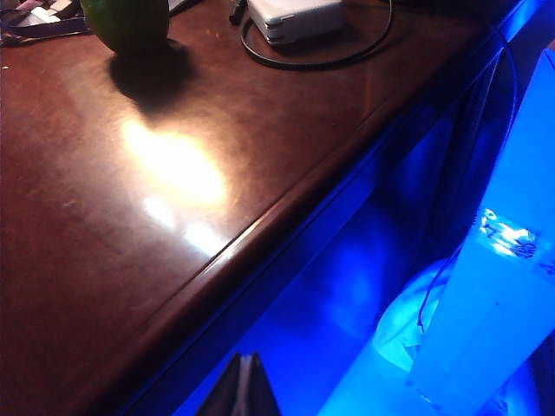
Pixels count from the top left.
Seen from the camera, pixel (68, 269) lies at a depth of 218 mm.
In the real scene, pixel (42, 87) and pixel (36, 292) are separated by 241 mm, point to point.
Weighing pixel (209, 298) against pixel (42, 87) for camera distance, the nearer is pixel (209, 298).
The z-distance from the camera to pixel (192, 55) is 386 mm.
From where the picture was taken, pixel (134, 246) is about 225 mm away.
